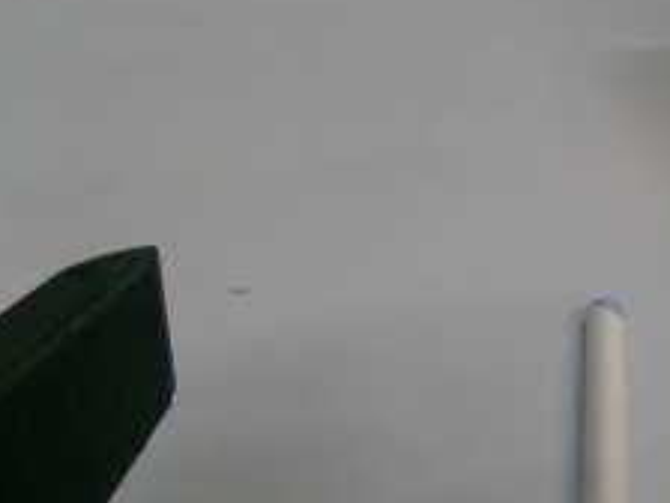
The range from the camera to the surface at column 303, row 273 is 20.8 cm.
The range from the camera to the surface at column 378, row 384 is 18.6 cm.
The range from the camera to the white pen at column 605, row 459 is 17.2 cm.
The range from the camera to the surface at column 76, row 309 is 7.6 cm.
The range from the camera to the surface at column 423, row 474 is 17.1 cm.
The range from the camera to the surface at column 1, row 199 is 21.3 cm.
